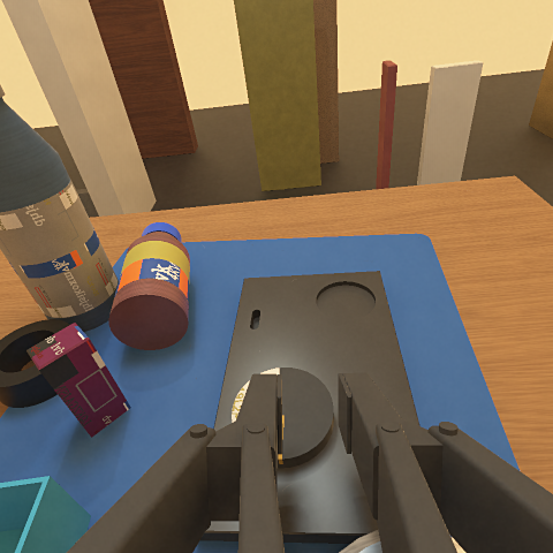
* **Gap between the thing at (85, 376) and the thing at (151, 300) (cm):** 2.6
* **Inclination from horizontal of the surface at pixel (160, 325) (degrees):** 90
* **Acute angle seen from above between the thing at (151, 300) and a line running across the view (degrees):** 80
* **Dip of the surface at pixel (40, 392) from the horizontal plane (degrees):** 90
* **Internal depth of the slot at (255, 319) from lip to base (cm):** 0.7
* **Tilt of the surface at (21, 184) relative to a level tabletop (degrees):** 90
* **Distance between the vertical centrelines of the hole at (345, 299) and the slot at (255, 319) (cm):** 5.8
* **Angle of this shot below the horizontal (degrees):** 37
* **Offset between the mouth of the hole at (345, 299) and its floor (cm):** 0.3
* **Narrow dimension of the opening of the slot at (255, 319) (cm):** 0.5
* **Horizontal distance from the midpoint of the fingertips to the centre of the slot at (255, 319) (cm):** 8.7
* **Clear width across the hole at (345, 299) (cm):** 3.7
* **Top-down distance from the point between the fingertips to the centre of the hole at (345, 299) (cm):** 9.6
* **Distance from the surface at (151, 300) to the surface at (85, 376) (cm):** 5.2
